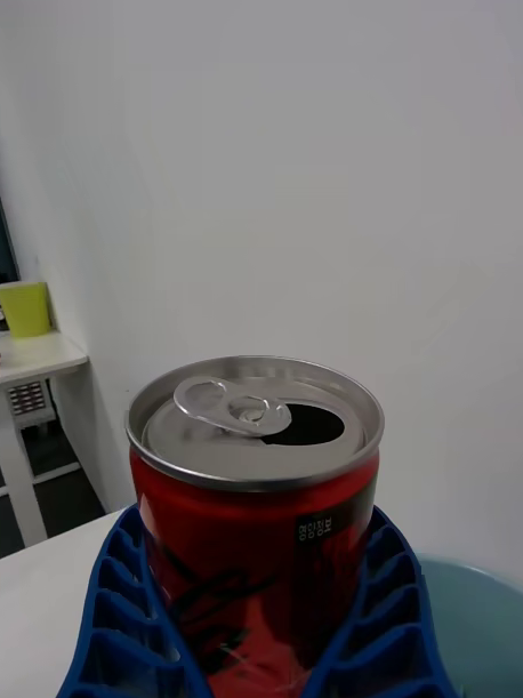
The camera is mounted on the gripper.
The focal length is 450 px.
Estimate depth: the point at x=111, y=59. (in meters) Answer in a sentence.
From where the picture was taken, the point at x=111, y=59 is about 0.668 meters away.

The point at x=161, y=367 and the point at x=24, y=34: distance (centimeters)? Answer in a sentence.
distance from the point at x=161, y=367 to the point at x=24, y=34 is roughly 98.1 centimeters

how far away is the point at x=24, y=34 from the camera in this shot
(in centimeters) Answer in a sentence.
The point at x=24, y=34 sits 112.3 centimeters from the camera.

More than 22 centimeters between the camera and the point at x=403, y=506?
Yes

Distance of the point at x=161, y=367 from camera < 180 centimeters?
Yes

